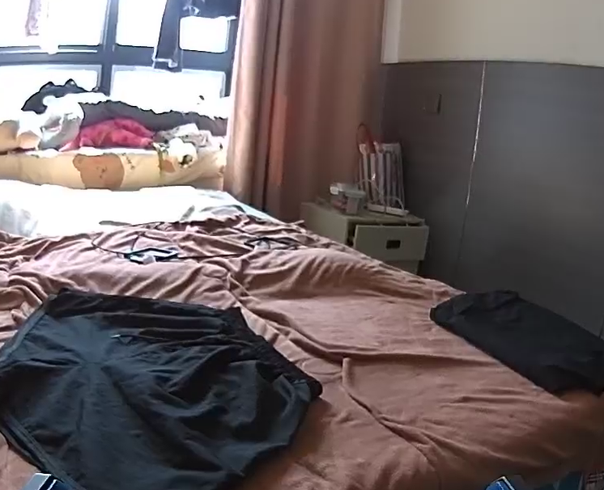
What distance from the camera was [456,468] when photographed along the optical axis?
44.5 cm

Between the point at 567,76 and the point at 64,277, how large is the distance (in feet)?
5.622

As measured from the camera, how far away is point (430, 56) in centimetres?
213.4

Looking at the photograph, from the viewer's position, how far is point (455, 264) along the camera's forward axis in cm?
205.6

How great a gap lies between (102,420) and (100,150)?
5.898ft

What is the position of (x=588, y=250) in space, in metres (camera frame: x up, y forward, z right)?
(0.020, 1.523, 0.987)

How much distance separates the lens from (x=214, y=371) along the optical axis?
53.5 cm

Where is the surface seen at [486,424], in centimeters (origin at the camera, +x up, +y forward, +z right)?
(-20.0, 52.2, 21.7)

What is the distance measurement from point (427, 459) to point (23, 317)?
636 mm

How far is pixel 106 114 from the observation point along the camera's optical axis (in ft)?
6.994

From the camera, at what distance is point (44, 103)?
7.715 feet

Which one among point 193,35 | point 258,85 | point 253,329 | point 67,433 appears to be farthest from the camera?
point 193,35

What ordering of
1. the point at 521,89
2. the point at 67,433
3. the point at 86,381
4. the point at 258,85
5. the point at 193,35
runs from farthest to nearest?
the point at 193,35 → the point at 258,85 → the point at 521,89 → the point at 86,381 → the point at 67,433

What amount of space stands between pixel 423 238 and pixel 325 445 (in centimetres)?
177.2

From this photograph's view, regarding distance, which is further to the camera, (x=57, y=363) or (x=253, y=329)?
(x=253, y=329)

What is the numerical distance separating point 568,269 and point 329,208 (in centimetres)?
99.8

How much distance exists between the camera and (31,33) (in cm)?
229.6

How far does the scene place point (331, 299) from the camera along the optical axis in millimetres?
918

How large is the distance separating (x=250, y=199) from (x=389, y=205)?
2.029 feet

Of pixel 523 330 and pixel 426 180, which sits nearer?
pixel 523 330

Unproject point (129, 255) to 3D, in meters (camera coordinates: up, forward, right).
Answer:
(-0.015, 1.027, -0.370)

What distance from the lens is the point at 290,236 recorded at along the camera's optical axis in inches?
50.39

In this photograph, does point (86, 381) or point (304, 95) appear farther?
point (304, 95)
